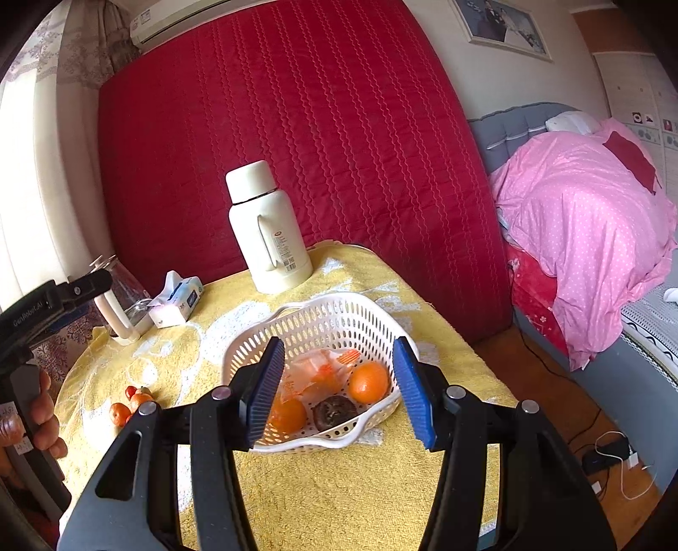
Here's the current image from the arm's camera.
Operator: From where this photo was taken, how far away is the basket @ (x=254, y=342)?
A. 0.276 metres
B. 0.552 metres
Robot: A
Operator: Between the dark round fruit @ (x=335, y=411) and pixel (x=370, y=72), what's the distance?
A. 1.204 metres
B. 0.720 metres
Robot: A
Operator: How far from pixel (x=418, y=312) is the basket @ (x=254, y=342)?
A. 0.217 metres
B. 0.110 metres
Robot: A
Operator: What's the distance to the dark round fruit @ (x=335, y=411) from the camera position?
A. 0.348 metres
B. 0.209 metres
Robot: B
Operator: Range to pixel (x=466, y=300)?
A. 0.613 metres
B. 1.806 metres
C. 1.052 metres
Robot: C
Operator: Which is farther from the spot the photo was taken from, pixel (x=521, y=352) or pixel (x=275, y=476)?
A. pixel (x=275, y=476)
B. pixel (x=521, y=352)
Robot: B
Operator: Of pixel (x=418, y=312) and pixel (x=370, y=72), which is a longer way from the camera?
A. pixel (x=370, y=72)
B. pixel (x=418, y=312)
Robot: A
